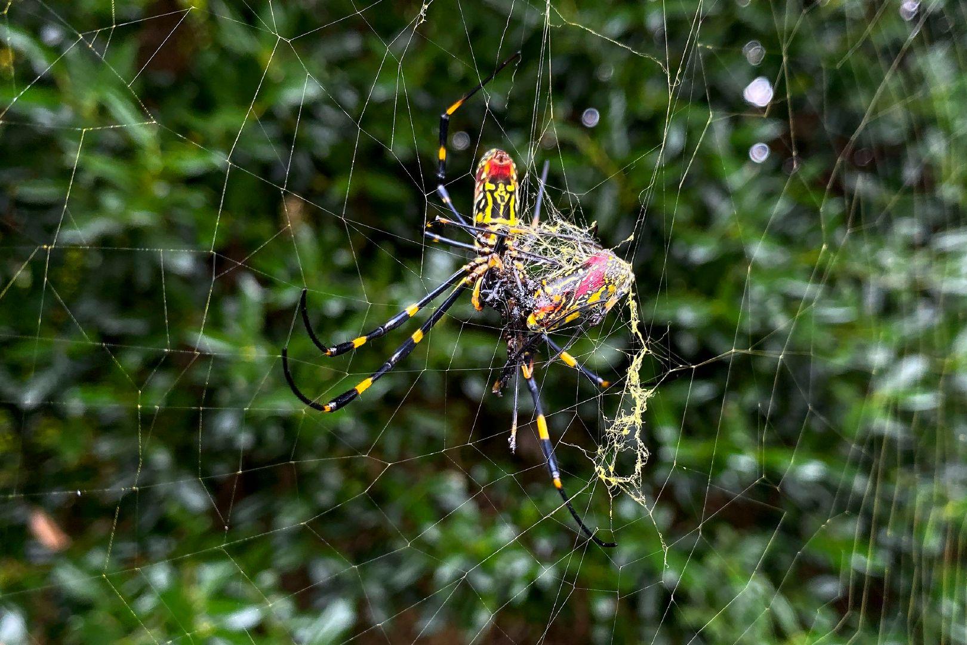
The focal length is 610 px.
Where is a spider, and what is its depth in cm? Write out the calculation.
Location: (506, 283)
Endpoints: (510, 442), (517, 55)
Span in pixels = √((517 - 510)² + (442 - 55)²) = 387 px
Actual span ≈ 6.0 cm
Depth = focal length · actual span / span in pixels = 610 · 6.0 / 387 = 9.5 cm
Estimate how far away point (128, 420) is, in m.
0.11
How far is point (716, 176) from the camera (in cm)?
14.0
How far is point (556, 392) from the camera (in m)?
0.13
